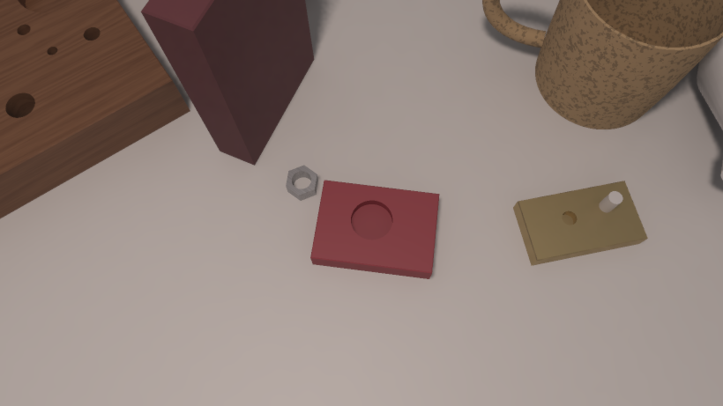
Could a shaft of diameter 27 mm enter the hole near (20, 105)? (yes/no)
no
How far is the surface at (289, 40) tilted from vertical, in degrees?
0
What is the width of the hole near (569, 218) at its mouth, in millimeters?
8
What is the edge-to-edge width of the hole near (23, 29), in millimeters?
7
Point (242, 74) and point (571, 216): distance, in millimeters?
187
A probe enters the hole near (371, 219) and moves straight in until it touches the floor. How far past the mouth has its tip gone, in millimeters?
6
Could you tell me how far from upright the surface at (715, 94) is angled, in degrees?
7
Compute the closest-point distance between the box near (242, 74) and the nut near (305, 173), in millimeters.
22
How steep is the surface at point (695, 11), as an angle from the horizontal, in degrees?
89
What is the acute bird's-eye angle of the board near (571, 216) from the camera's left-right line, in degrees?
11
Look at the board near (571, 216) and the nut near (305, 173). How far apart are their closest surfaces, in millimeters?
111
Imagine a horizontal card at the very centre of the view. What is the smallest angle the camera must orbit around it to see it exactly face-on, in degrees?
21
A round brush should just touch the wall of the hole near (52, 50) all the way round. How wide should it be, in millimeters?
6
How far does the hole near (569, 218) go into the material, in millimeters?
5
